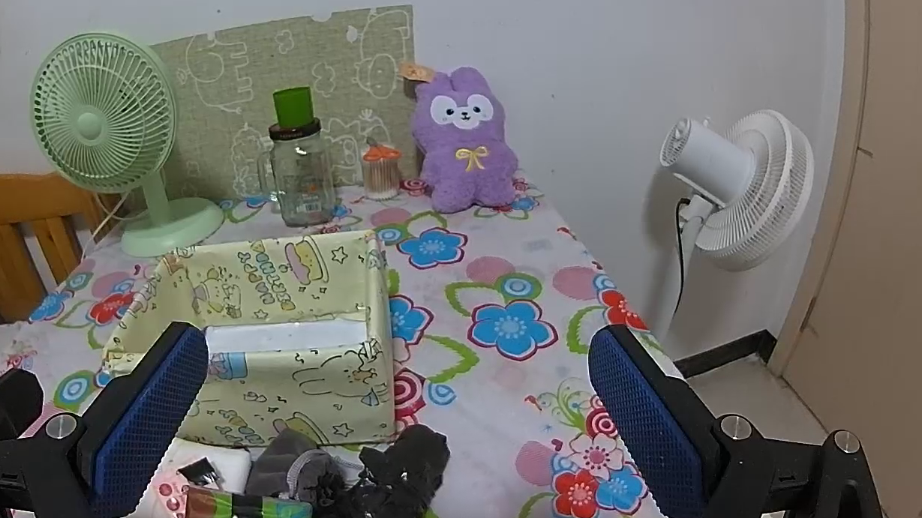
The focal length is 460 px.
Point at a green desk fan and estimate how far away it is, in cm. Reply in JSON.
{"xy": [102, 103], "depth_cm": 46.0}
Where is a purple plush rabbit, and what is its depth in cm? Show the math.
Location: (469, 164)
Edges: (422, 149), (503, 131)
Apparent span = √((503 - 422)² + (149 - 131)²) = 83 px
Real span ≈ 11.8 cm
Distance = focal length · real span / apparent span = 460 · 11.8 / 83 = 65.4 cm
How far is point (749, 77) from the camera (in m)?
0.731
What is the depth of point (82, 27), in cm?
61.9
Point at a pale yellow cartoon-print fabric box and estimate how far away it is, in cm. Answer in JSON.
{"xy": [331, 394], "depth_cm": 27.0}
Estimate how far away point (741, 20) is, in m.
0.684
